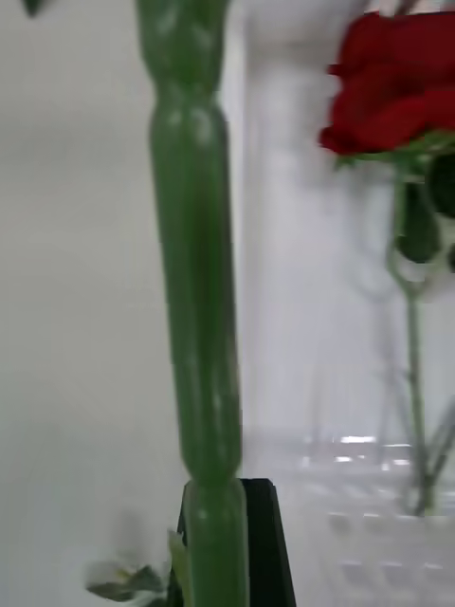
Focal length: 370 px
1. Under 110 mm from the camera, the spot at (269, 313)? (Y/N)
N
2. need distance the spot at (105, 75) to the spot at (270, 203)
~140 mm
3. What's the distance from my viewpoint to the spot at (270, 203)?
~251 mm
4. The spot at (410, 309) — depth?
~255 mm
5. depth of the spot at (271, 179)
~248 mm
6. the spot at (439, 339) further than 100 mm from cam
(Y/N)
Y
